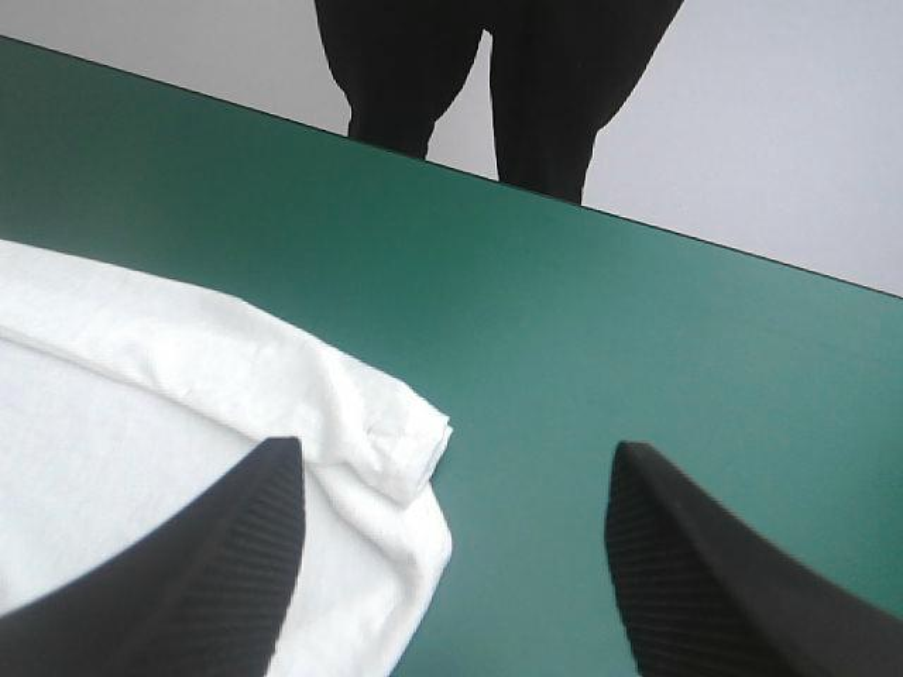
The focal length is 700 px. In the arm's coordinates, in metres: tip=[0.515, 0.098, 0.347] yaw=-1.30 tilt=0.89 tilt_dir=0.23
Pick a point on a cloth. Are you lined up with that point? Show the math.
Cloth: pixel (143, 381)
Where the gripper would land if lowered vertically: (414, 631)
Offset right in the image ≈ -0.156 m
Offset up in the image ≈ 0.122 m
Image right, in the arm's axes = (cos(yaw), sin(yaw)) = (cos(-1.30), sin(-1.30)) = (0.267, -0.964)
Image up, in the arm's axes = (-sin(yaw), cos(yaw)) = (0.964, 0.267)
Move = offset right · image right + offset up · image up = -0.156 · (0.267, -0.964) + 0.122 · (0.964, 0.267) = (0.076, 0.183) m
Target = tip + move = (0.515, 0.098) + (0.076, 0.183) = (0.591, 0.281) m
Length of the move = √(0.076² + 0.183²) = 0.198 m
Lined up (within 0.02 m)? 0.198 ≥ 0.02, so no
